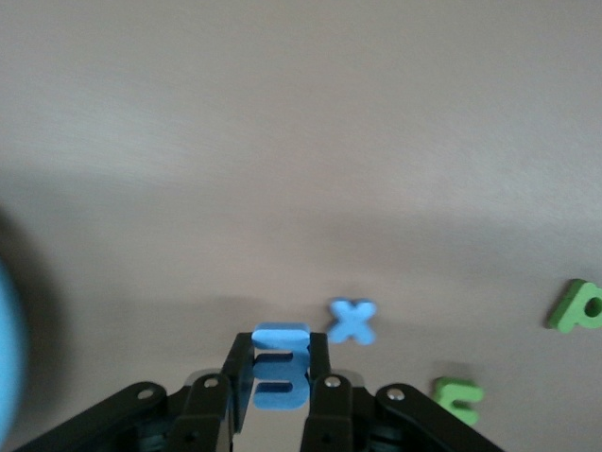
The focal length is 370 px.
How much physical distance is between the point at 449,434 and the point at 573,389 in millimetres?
176

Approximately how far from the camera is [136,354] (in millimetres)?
205

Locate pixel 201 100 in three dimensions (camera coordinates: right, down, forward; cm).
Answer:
(-5.2, -6.6, 19.3)

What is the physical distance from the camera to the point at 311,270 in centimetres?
20.2

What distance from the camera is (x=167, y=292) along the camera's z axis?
202 mm

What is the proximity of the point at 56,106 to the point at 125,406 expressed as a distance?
0.165 meters

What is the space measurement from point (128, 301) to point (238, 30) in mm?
157

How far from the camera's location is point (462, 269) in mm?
204

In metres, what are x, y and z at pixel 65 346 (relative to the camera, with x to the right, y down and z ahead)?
(-0.132, 0.067, 0.203)

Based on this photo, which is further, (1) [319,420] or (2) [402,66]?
(2) [402,66]

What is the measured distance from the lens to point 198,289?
0.202m

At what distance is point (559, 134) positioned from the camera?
0.197m

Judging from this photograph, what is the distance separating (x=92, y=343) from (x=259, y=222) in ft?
0.382

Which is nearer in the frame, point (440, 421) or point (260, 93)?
point (440, 421)

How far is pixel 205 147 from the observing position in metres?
0.195

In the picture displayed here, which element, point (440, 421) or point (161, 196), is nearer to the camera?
point (440, 421)

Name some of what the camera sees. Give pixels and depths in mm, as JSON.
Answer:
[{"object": "blue block letter", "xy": [281, 367], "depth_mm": 150}]

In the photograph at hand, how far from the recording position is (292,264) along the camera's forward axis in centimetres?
20.2
